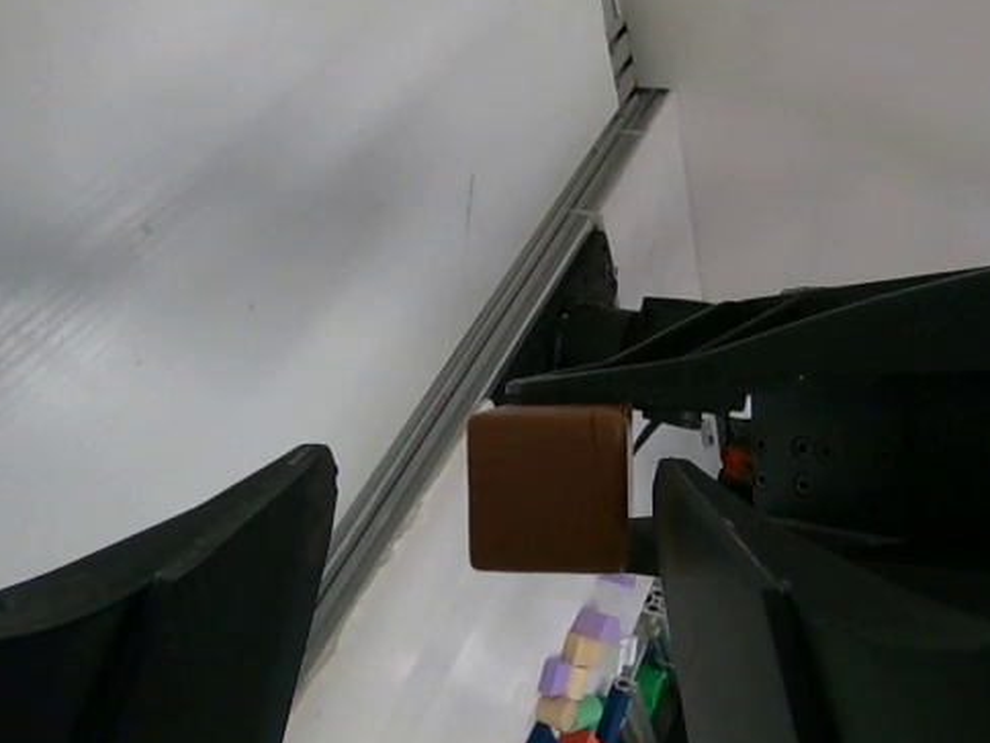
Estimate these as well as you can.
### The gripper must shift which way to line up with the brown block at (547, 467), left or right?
Should be right.

